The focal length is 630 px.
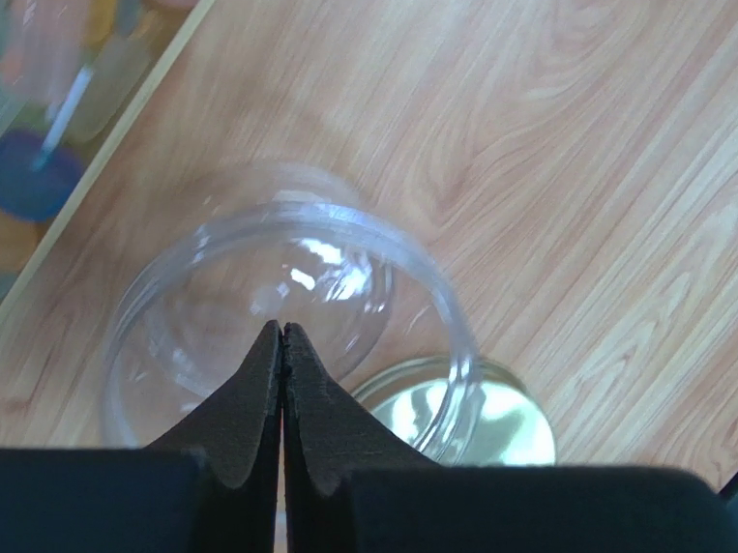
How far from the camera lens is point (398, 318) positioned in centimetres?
20.4

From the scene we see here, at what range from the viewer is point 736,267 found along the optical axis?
0.757 ft

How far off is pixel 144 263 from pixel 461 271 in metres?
0.098

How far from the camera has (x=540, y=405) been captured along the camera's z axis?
0.232 meters

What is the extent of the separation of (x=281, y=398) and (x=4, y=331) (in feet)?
0.380

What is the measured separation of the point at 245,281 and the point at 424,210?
0.189 ft

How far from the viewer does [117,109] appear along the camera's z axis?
0.147 m

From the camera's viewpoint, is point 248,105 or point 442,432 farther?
point 442,432

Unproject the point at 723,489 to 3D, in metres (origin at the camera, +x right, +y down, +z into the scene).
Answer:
(0.142, 0.086, 0.275)

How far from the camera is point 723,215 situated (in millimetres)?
221

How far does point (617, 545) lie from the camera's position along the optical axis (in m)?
0.033

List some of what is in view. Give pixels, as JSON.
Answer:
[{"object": "clear round jar", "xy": [284, 271]}]

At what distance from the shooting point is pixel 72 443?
0.626 feet

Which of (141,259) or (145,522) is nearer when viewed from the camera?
(145,522)

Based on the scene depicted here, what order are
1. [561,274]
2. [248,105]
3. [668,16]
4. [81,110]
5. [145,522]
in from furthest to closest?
[561,274] > [668,16] > [248,105] > [81,110] > [145,522]

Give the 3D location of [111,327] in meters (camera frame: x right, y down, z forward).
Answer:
(-0.077, 0.015, 0.180)

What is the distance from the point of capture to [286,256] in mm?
184

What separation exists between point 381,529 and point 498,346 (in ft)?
0.628
